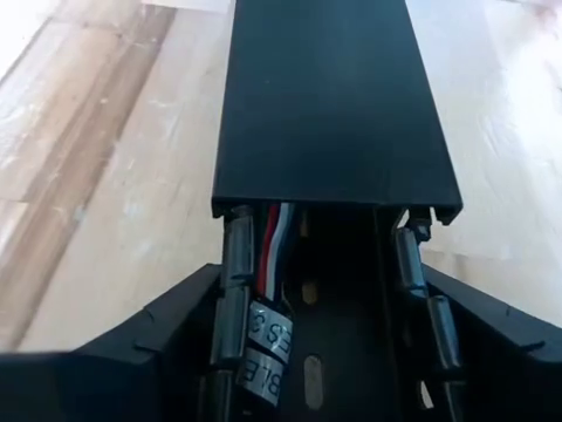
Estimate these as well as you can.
<question>How far is the white printed label seen at (262, 359) from me, looking through this camera?</question>
<answer>81 mm</answer>
<question>Tell me how far into the scene pixel (508, 406) sits, measured from the camera.</question>
<answer>61 mm</answer>
<question>Q: distance between pixel (54, 290) and pixel (508, 406)?</question>
<answer>115 mm</answer>
<question>What's the camera's distance to pixel (353, 331)?</question>
<answer>103 mm</answer>
<question>in the picture how much farther away pixel (54, 290) is than pixel (411, 164)</question>
<answer>26 mm</answer>
<question>Could you work out the distance between the white printed label seen at (262, 359) and pixel (418, 35)?</question>
<answer>168 mm</answer>
<question>camera to pixel (404, 61) distance pls</question>
<answer>105 mm</answer>
